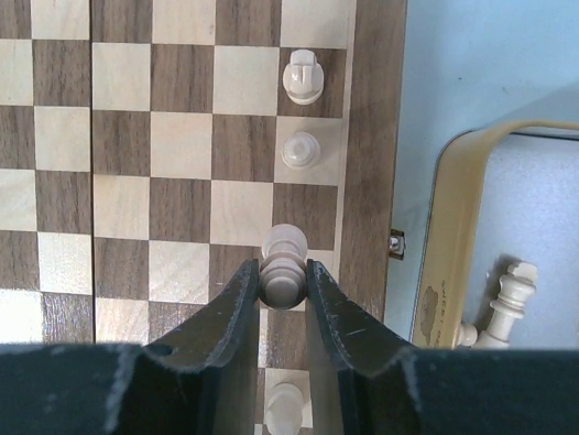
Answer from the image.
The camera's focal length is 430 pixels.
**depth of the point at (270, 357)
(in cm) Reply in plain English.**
The depth of the point at (270, 357) is 20.9 cm.

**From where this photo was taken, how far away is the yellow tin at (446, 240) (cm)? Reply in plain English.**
The picture puts the yellow tin at (446, 240) at a depth of 18.9 cm.

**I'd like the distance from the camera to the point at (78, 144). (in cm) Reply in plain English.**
The z-distance from the camera to the point at (78, 144) is 20.2 cm.

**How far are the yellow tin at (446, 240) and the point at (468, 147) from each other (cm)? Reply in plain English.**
The yellow tin at (446, 240) and the point at (468, 147) are 4.1 cm apart.

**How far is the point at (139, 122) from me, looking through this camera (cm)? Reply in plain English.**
The distance between the lens and the point at (139, 122) is 19.9 cm.

